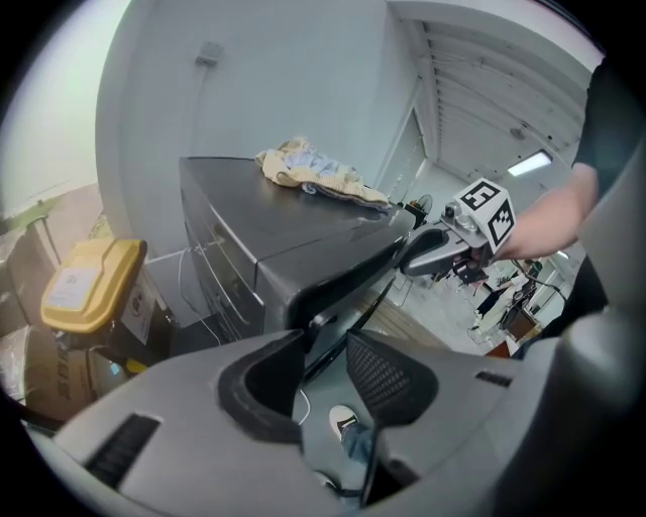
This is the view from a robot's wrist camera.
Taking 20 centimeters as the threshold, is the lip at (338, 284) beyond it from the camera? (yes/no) no
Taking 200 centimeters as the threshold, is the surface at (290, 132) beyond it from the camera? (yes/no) no
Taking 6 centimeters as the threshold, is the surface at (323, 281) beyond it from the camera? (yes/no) yes
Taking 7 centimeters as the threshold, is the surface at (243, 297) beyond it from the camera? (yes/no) yes
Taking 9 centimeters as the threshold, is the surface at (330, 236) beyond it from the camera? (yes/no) yes
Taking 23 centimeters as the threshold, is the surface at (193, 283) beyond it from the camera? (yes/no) yes
